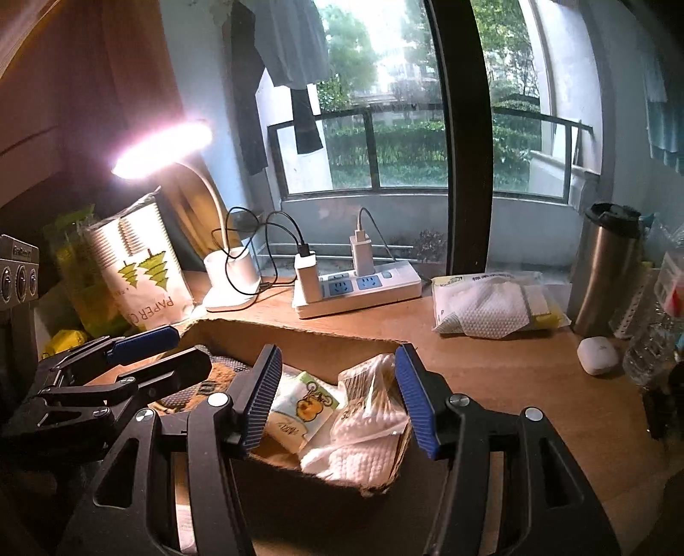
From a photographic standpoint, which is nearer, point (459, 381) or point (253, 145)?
point (459, 381)

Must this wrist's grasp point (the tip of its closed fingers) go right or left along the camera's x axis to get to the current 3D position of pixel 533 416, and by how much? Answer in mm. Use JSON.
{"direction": "right", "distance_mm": 63}

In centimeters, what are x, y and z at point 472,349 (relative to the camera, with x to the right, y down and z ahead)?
(15.9, 8.3, 27.6)

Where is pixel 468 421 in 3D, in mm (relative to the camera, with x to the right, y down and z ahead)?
(40, 43, 64)

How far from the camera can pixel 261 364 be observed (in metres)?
0.101

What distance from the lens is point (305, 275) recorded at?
1.131 ft

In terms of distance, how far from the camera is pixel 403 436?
0.160 meters

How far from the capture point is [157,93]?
0.287m

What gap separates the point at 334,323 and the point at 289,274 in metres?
0.182

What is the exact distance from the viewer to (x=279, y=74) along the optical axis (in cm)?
39.5

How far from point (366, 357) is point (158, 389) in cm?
18.1

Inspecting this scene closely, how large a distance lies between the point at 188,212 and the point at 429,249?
49.2 centimetres

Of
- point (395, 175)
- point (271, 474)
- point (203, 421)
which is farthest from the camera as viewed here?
point (395, 175)

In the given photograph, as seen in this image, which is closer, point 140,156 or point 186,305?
point 140,156

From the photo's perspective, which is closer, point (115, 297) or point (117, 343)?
point (117, 343)

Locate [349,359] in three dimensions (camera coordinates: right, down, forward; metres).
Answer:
(0.011, 0.077, 0.245)

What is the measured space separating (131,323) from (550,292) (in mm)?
668

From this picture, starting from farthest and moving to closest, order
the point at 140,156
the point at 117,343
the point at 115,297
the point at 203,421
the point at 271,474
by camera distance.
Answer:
the point at 115,297 → the point at 140,156 → the point at 271,474 → the point at 117,343 → the point at 203,421

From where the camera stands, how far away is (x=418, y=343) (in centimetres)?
30.5

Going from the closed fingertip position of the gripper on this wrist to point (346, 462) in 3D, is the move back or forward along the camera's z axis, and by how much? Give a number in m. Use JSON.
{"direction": "forward", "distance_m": 0.040}

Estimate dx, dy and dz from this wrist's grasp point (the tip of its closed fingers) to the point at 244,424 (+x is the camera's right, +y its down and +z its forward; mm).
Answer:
(-31, 9, -59)

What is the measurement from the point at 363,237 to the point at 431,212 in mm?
186

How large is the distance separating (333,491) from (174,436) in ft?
0.571

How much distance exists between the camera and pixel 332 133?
449mm

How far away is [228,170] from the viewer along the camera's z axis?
1.530 ft

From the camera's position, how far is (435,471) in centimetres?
16.8

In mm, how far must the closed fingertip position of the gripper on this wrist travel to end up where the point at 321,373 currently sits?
151
